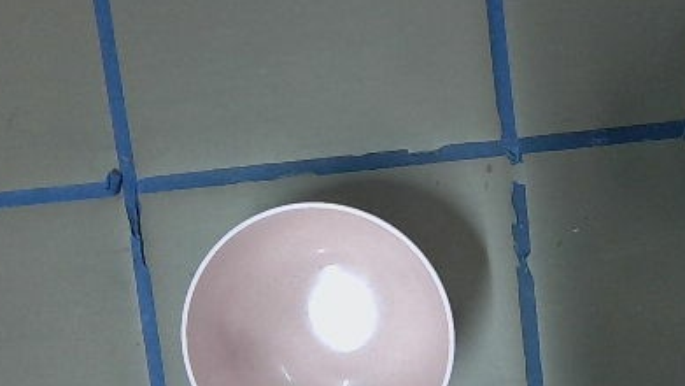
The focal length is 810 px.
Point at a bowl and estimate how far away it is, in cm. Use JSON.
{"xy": [319, 323], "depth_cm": 50.1}
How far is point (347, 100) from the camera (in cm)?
49.1
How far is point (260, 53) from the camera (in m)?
0.492
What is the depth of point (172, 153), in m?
0.502
